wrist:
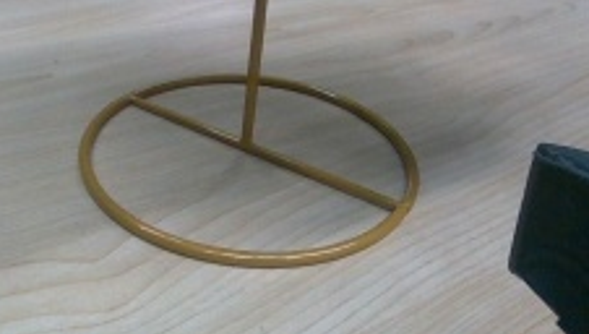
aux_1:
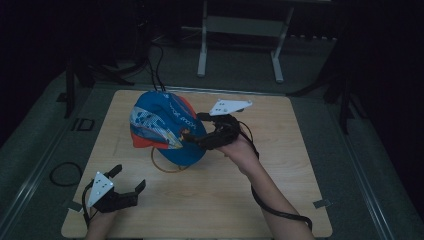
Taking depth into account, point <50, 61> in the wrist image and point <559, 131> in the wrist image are 11.8 inches apart.
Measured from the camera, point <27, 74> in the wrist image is 12.6 inches away.
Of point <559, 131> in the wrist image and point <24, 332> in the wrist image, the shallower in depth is point <24, 332> in the wrist image.
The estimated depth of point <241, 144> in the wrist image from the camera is 10.9 inches.
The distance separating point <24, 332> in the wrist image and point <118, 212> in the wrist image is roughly 2.5 inches.
